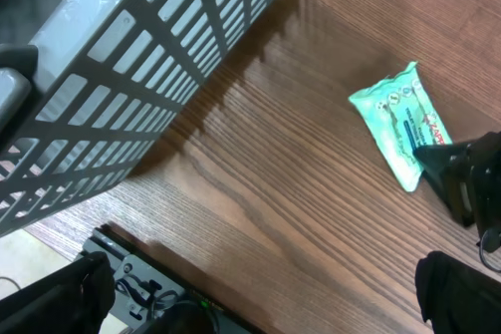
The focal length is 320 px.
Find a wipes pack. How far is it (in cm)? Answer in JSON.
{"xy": [393, 105], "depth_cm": 34.4}
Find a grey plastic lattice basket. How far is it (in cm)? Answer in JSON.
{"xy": [71, 103], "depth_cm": 15.2}
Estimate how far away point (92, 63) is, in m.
0.143
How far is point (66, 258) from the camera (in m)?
0.382
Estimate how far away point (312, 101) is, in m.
0.376
